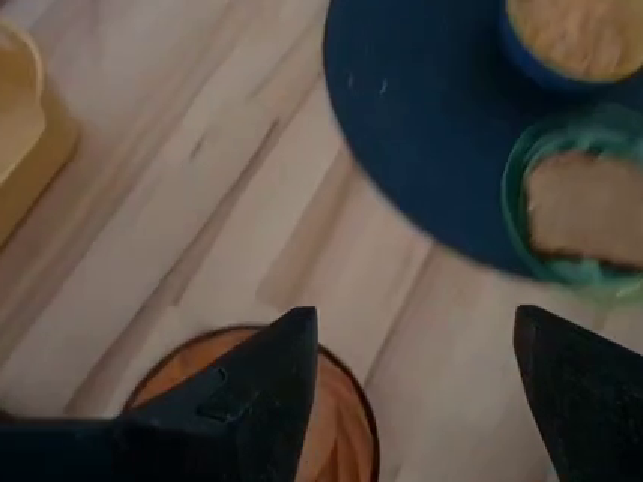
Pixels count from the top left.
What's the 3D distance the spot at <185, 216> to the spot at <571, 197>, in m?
Around 0.286 m.

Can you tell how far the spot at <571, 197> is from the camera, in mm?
Maybe 351 mm.

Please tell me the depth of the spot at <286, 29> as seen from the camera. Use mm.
It's roughly 398 mm from the lens.

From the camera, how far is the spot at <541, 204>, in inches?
Roughly 13.7 in.

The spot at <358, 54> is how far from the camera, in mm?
392 mm, roughly.

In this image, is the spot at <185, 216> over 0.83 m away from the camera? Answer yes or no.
no

